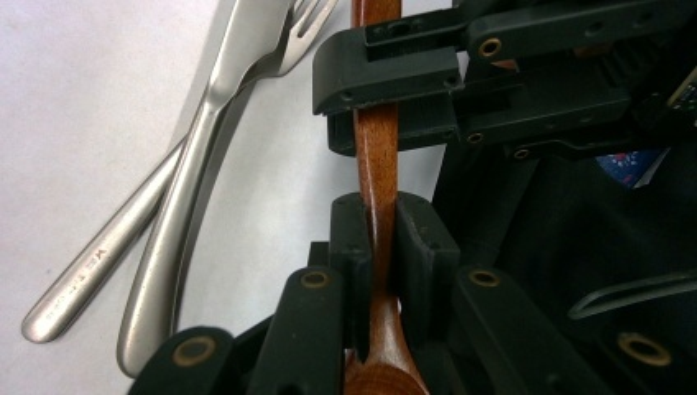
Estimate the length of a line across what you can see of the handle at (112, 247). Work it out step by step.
Physical size ≈ 1.2 cm
Endpoints: (98, 234), (121, 255)
Apparent size = √((121 - 98)² + (255 - 234)²) = 31 px
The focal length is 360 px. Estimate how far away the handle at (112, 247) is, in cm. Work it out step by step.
Depth = focal length × physical size / apparent size = 360 × 1.2 / 31 = 13.9 cm
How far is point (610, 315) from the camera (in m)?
0.218
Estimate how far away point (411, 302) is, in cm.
8.0
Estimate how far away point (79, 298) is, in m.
0.132
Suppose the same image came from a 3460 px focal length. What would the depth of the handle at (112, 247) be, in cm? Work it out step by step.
Depth = focal length × physical size / apparent size = 3460 × 1.2 / 31 = 133.9 cm
